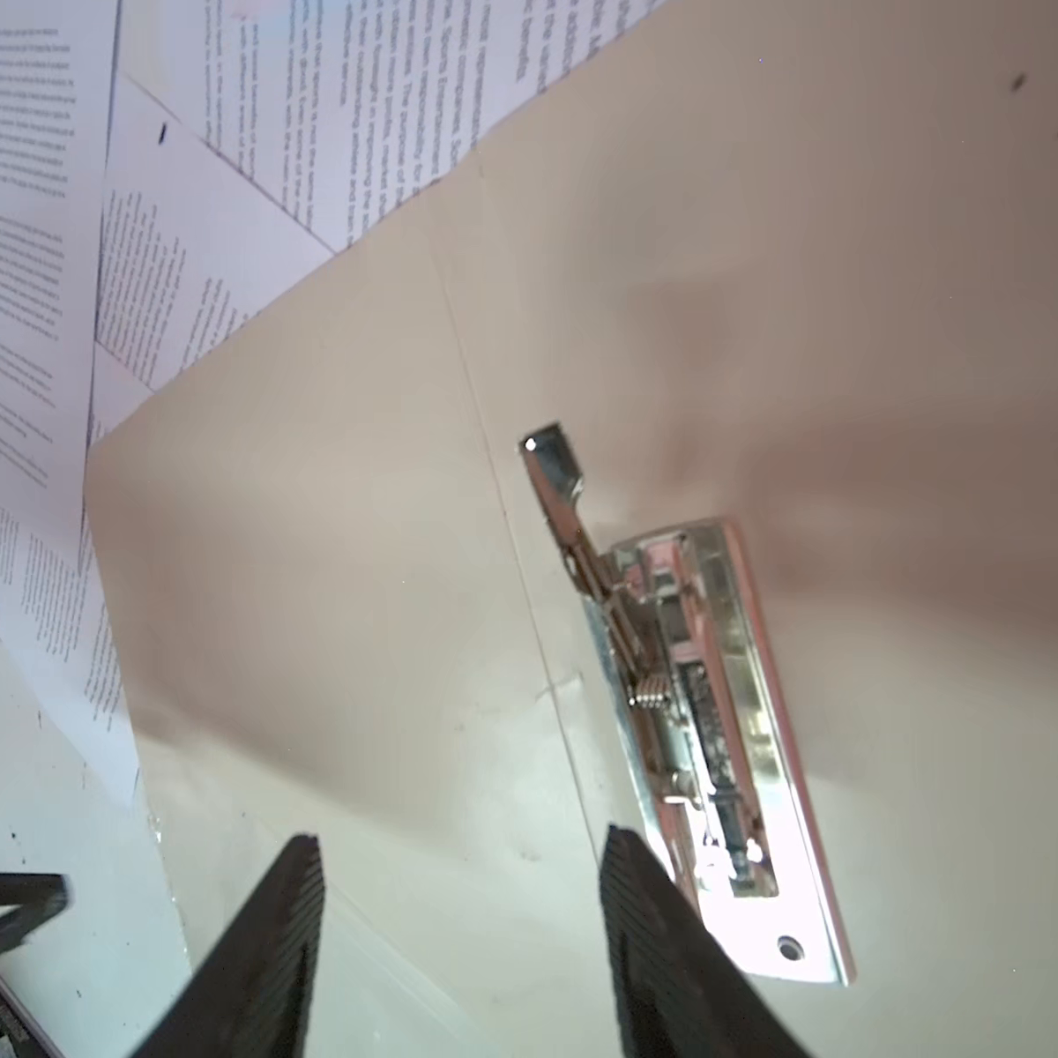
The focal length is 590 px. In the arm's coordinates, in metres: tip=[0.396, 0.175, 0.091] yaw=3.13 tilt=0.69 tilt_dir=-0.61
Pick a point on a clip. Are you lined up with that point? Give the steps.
Clip: pixel (695, 725)
Going straight down, the gripper lands at: (616, 701)
Gap right in the image ≈ 0.020 m
Gap up in the image ≈ -0.002 m
Image right, in the arm's axes = (cos(yaw), sin(yaw)) = (cos(3.13), sin(3.13)) = (-1.000, 0.012)
Image up, in the arm's axes = (-sin(yaw), cos(yaw)) = (-0.012, -1.000)
Move = gap right · image right + gap up · image up = 0.020 · (-1.000, 0.012) + (-0.002) · (-0.012, -1.000) = (-0.020, 0.002) m
Goal = tip + move = (0.396, 0.175) + (-0.020, 0.002) = (0.376, 0.177) m
Distance to move = √((-0.020)² + 0.002²) = 0.02010 m
Lined up (within 0.02 m)? 0.02010 ≥ 0.02, so no
